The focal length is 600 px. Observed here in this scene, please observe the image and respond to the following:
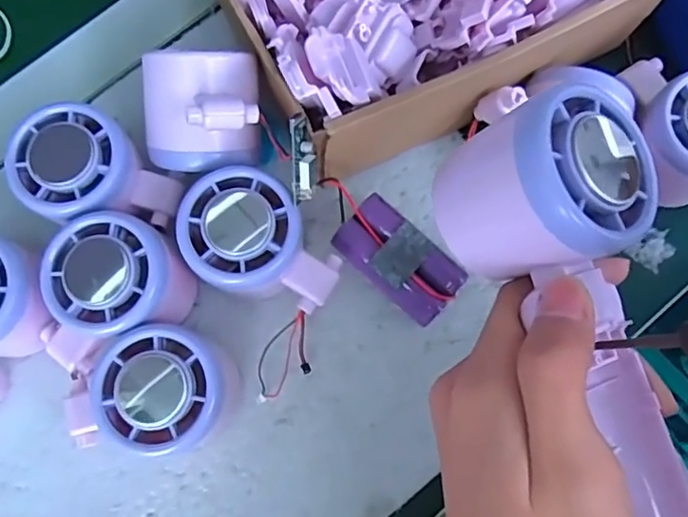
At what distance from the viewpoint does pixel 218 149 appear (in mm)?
293

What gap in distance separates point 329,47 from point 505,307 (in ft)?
0.471

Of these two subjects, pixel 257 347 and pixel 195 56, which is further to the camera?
pixel 257 347

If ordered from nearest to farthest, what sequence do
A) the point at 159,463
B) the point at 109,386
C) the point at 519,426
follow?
1. the point at 519,426
2. the point at 109,386
3. the point at 159,463

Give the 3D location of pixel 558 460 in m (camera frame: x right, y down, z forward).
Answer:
(0.060, 0.056, 0.167)

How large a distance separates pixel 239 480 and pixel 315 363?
0.068m

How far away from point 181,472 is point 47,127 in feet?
0.587

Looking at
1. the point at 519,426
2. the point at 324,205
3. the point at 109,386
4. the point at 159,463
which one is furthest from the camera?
the point at 324,205

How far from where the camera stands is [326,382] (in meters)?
0.302

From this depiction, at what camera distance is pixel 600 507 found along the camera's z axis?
0.544 ft

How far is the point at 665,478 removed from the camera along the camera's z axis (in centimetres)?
20.7

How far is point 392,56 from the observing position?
0.286m

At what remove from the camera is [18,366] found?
31.1 cm

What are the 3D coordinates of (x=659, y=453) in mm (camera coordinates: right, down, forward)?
(109, 67, 208)

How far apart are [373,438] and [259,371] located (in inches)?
2.60

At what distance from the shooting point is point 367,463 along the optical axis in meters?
0.295

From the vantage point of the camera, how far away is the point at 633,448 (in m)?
0.209

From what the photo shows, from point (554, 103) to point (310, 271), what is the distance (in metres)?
0.143

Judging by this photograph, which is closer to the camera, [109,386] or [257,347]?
[109,386]

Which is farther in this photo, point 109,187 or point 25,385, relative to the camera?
point 25,385

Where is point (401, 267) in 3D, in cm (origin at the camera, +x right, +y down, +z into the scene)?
(2.9, 0.4, 30.0)

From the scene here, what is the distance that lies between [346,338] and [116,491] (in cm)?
13.5

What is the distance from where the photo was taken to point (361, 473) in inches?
11.58
